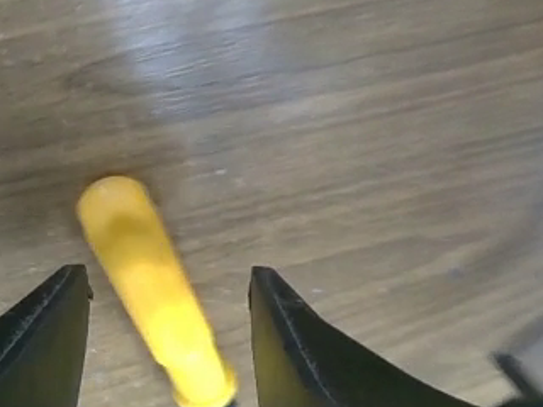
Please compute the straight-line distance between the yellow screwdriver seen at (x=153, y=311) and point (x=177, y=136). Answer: approx. 4.4 cm
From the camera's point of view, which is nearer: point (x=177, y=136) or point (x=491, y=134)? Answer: point (x=177, y=136)
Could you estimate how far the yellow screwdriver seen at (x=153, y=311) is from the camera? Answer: approx. 16.1 cm
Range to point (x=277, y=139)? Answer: approx. 16.6 cm
